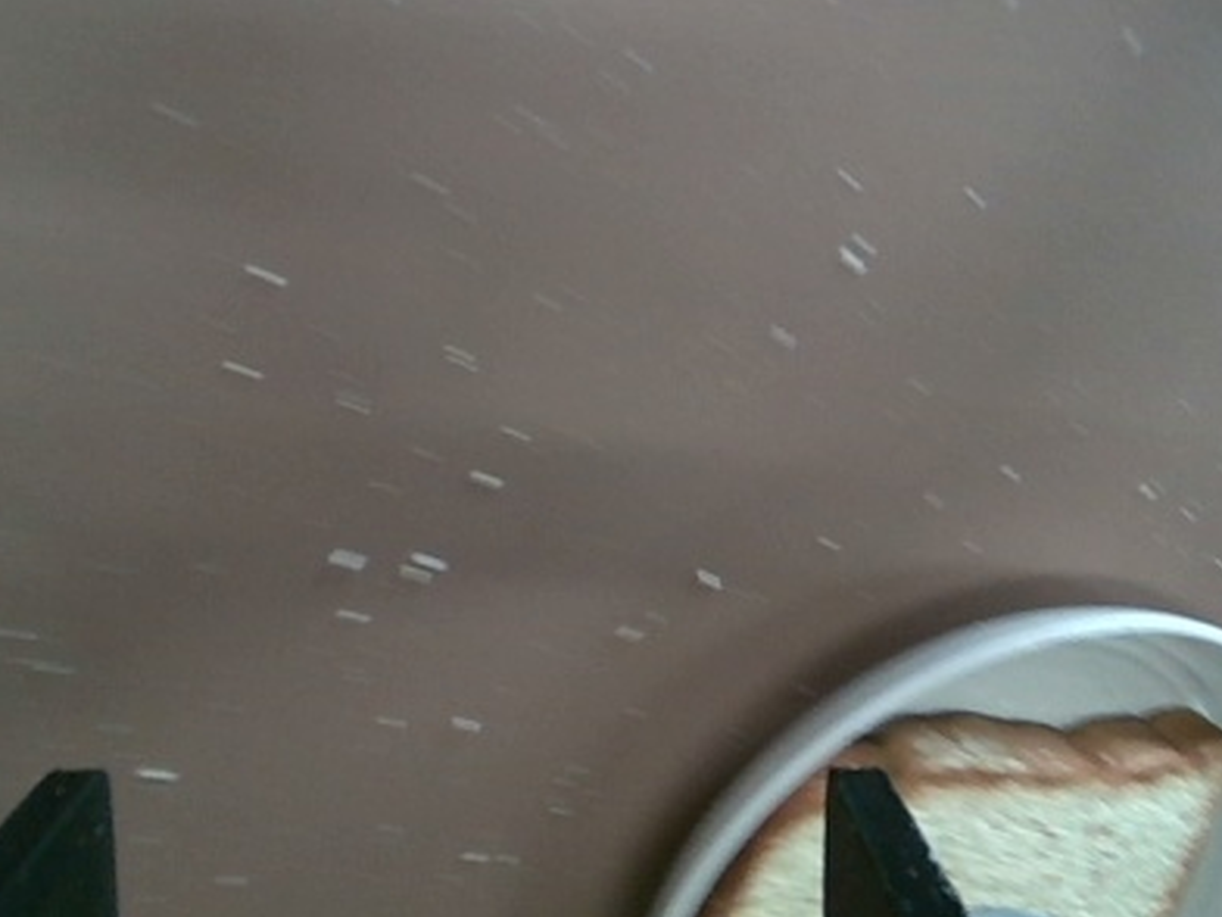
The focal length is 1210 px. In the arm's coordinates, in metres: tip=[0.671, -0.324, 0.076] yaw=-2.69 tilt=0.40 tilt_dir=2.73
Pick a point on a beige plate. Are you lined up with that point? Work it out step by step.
Beige plate: at (1055, 665)
Where the gripper would land: (384, 498)
Offset right in the picture ≈ 0.157 m
Offset up in the picture ≈ -0.067 m
Picture right, in the arm's axes = (cos(yaw), sin(yaw)) = (cos(-2.69), sin(-2.69)) = (-0.900, -0.436)
Picture up, in the arm's axes = (-sin(yaw), cos(yaw)) = (0.436, -0.900)
Move = offset right × picture right + offset up × picture up = 0.157 × (-0.900, -0.436) + (-0.067) × (0.436, -0.900) = (-0.171, -0.008) m
Goal = tip + move = (0.671, -0.324) + (-0.171, -0.008) = (0.500, -0.332) m
Length of the move = √((-0.171)² + (-0.008)²) = 0.171 m
Lined up (within 0.02 m)? 0.171 ≥ 0.02, so no
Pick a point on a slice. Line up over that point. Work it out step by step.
Slice: at (1077, 824)
Where the gripper would land: (384, 498)
Offset right in the picture ≈ 0.159 m
Offset up in the picture ≈ -0.104 m
Picture right, in the arm's axes = (cos(yaw), sin(yaw)) = (cos(-2.69), sin(-2.69)) = (-0.900, -0.436)
Picture up, in the arm's axes = (-sin(yaw), cos(yaw)) = (0.436, -0.900)
Move = offset right × picture right + offset up × picture up = 0.159 × (-0.900, -0.436) + (-0.104) × (0.436, -0.900) = (-0.188, 0.024) m
Goal = tip + move = (0.671, -0.324) + (-0.188, 0.024) = (0.483, -0.300) m
Length of the move = √((-0.188)² + 0.024²) = 0.190 m
Lined up before moving (within 0.02 m)? 0.190 ≥ 0.02, so no
